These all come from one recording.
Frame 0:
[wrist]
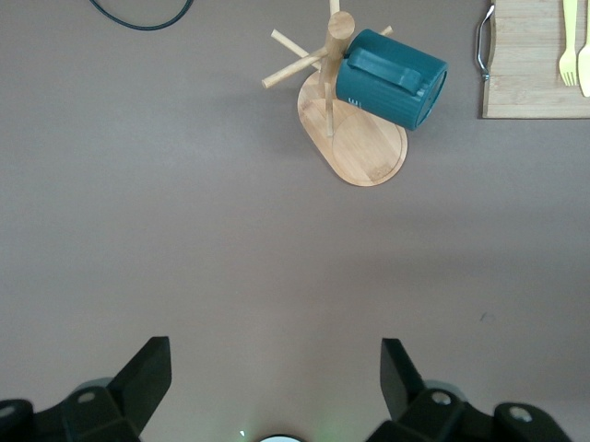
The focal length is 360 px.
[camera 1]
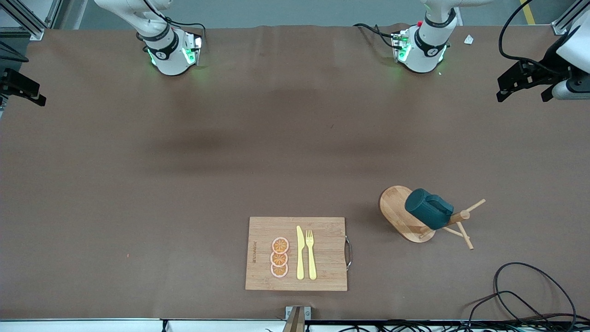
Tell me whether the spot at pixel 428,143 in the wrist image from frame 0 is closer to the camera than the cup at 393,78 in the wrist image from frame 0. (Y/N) N
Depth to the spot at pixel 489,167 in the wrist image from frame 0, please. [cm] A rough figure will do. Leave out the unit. 62
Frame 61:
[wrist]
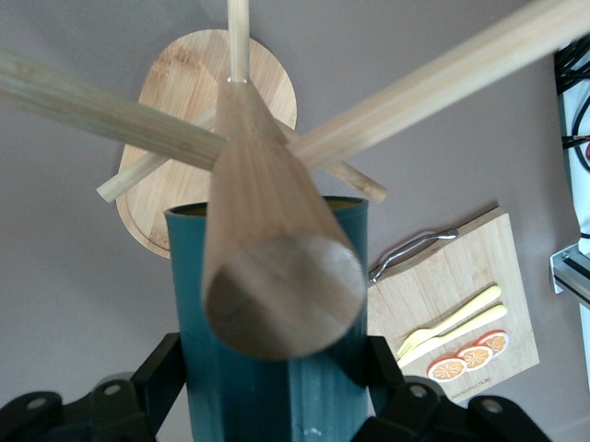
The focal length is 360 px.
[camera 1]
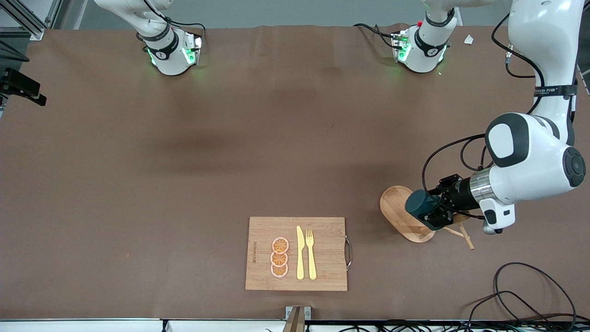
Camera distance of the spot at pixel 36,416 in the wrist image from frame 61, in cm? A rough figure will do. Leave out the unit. 9
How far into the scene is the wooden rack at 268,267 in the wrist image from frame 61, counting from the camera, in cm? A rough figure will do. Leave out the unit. 5
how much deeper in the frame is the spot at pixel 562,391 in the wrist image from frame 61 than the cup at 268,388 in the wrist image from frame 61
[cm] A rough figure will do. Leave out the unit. 56
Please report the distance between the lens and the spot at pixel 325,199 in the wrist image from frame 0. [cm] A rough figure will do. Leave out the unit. 64
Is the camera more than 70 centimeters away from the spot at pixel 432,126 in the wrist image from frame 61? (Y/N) N
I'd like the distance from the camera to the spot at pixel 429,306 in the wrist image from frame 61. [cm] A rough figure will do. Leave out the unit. 46
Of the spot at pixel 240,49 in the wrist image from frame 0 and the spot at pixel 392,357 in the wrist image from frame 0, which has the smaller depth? spot at pixel 392,357 in the wrist image from frame 0
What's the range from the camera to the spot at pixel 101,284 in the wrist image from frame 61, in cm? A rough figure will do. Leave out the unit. 37
